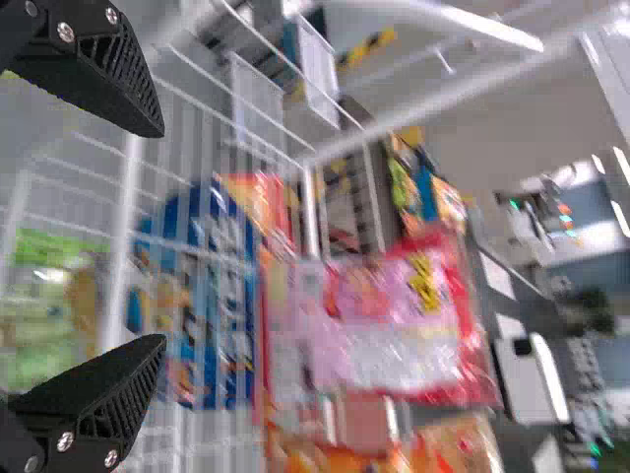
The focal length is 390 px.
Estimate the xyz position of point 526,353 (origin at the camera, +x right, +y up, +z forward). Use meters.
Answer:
(1.809, -1.044, 3.369)

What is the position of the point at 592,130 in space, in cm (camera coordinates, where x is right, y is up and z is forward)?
(111.0, 42.3, 156.4)

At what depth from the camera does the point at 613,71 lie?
1.144 ft

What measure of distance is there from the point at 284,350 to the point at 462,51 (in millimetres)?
1583

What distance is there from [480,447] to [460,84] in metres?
0.36

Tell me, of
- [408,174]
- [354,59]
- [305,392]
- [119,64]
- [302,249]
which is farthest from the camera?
[354,59]

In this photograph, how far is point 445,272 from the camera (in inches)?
14.21

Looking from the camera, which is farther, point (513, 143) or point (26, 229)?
point (513, 143)

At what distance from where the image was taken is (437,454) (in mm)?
316

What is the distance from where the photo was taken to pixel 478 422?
1.086 feet

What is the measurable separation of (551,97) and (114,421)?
174.6 cm

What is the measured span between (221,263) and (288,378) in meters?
0.16

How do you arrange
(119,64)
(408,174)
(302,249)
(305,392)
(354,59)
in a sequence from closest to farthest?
(119,64) < (305,392) < (302,249) < (408,174) < (354,59)

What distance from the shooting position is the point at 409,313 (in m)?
0.35

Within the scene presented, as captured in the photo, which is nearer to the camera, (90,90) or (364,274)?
(90,90)

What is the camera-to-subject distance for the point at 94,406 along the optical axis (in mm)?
98

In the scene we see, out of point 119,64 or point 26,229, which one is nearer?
point 119,64

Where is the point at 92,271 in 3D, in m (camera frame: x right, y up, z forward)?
(-0.288, -0.047, 0.487)

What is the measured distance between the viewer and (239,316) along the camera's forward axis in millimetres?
426

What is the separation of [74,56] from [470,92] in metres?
0.42

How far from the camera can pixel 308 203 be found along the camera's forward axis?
20.56 inches

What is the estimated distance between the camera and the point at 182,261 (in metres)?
0.44

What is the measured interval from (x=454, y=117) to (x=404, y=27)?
60.2 centimetres
